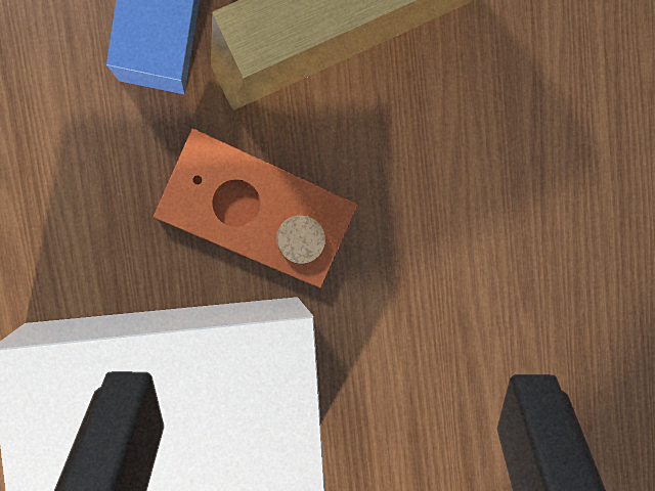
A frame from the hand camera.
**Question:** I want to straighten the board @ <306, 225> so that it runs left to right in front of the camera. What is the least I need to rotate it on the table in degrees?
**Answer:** 24

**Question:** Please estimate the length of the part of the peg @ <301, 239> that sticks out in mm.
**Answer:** 9

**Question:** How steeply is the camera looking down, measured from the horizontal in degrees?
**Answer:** 78

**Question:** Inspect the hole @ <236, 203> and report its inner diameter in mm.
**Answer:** 29

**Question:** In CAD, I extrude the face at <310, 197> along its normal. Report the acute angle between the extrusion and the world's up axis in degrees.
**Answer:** 0

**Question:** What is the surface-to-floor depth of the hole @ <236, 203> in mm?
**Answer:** 12

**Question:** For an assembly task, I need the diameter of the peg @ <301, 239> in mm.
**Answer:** 29

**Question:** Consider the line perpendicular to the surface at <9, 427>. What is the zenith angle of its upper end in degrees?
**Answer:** 0

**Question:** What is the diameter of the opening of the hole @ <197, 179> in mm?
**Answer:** 6

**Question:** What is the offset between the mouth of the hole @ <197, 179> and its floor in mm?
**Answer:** 6

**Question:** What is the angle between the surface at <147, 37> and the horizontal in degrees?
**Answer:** 0

